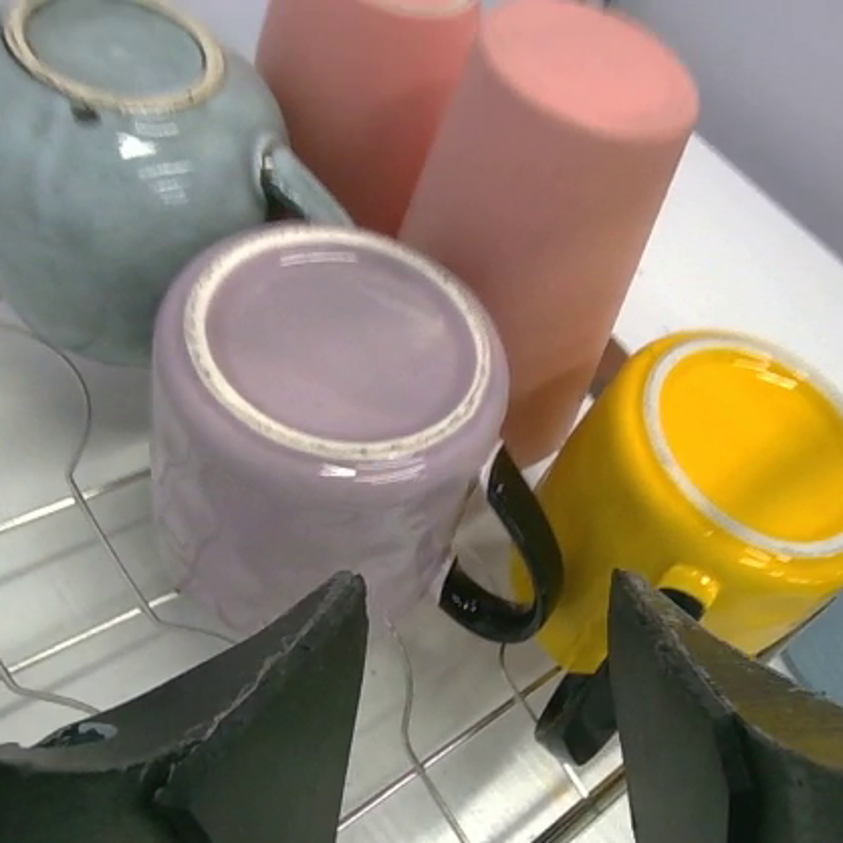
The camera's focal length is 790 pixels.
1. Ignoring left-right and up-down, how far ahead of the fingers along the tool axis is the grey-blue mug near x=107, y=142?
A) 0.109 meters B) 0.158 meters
A
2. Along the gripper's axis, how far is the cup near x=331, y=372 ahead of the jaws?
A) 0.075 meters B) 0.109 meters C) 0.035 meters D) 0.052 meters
D
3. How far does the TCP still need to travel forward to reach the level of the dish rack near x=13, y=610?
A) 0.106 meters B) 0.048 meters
B
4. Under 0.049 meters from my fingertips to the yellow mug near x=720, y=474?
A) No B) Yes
A
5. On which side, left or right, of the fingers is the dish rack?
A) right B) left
B
